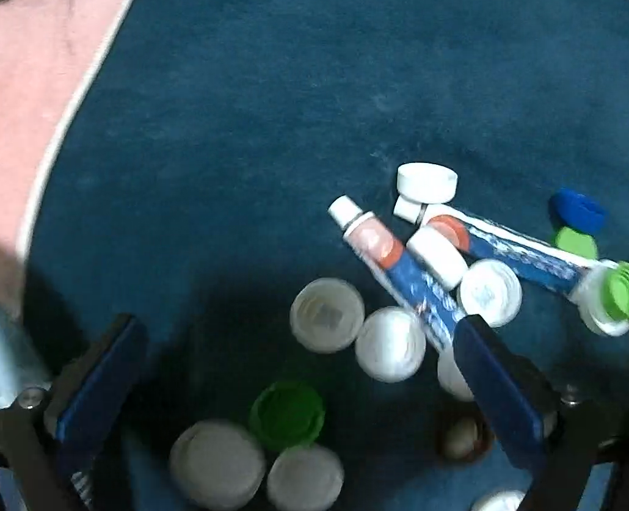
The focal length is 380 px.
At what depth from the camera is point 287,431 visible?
0.480 ft

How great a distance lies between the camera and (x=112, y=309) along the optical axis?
0.17 m

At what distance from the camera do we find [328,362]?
161 mm

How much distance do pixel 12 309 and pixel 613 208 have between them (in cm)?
36.1

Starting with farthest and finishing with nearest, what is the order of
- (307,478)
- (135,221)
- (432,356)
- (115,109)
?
(115,109), (135,221), (432,356), (307,478)

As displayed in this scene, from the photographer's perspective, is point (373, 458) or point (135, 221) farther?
point (135, 221)

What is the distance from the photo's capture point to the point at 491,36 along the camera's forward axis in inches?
8.29

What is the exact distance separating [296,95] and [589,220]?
177 mm

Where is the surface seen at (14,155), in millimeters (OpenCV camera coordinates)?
(-210, -63, 194)

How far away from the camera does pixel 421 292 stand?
156mm

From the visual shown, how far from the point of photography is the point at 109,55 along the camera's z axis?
0.22 metres

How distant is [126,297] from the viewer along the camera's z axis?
0.17m

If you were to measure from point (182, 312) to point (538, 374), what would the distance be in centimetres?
14.8

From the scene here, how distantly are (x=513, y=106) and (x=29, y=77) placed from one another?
0.36 meters

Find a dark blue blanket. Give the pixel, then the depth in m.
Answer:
(367, 62), 0.206 m

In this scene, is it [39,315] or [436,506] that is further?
[39,315]

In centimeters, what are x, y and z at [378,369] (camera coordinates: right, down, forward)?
(2.6, 4.7, 14.7)

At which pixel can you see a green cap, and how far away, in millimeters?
(286, 414), 149 millimeters

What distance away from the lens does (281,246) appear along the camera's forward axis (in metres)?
0.18
